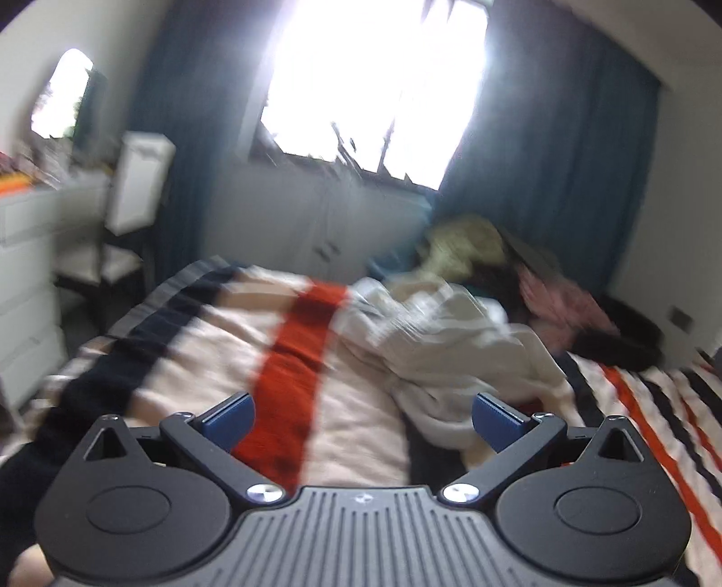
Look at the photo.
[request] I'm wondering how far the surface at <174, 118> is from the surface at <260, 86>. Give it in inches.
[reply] 20.8 inches.
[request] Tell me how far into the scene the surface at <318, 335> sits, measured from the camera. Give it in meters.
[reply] 0.595 meters.
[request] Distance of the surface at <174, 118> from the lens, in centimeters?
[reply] 145.5 centimeters.
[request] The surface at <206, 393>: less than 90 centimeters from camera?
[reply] Yes.
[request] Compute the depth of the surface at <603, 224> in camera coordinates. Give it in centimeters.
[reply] 174.0 centimeters.
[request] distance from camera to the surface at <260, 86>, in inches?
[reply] 58.7 inches.
